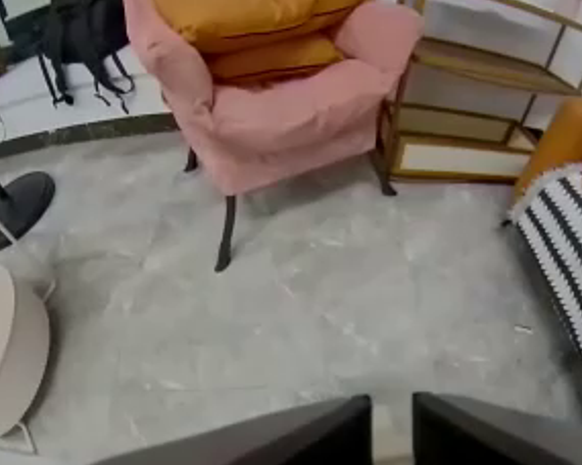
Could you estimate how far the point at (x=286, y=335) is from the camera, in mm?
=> 763 millimeters
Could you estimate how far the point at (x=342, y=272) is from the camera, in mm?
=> 870 millimeters
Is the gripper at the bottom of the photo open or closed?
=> Slightly open, nearly closed
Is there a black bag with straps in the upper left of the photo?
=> Yes, a black bag with straps is there.
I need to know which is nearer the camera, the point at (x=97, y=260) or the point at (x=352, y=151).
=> The point at (x=352, y=151)
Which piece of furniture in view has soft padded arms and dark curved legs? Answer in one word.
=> Armchair
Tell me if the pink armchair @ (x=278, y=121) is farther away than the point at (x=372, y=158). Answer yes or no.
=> No
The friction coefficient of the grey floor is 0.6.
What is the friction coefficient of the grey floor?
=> 0.6
